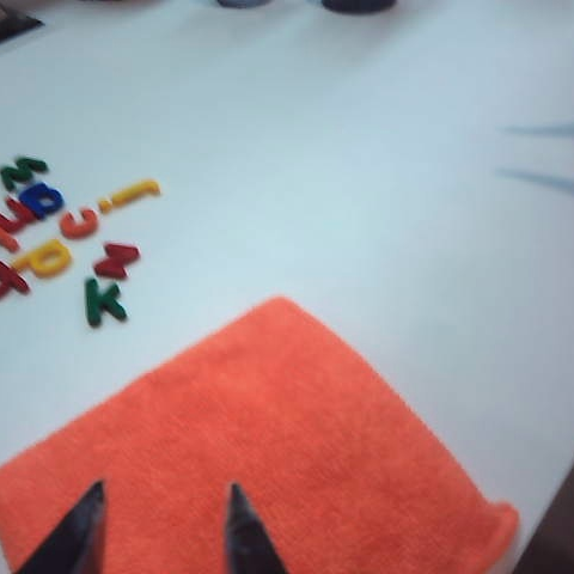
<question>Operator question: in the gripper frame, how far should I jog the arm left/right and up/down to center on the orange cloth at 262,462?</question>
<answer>0.025 m to the right; 0.081 m down</answer>
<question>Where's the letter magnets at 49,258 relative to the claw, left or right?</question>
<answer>left</answer>
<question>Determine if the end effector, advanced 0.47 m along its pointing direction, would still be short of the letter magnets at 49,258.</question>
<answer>no</answer>
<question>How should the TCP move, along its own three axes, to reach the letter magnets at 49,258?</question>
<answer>0.093 m to the left; 0.062 m down; 0.226 m forward</answer>
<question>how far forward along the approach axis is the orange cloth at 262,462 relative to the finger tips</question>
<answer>approx. 0.086 m</answer>
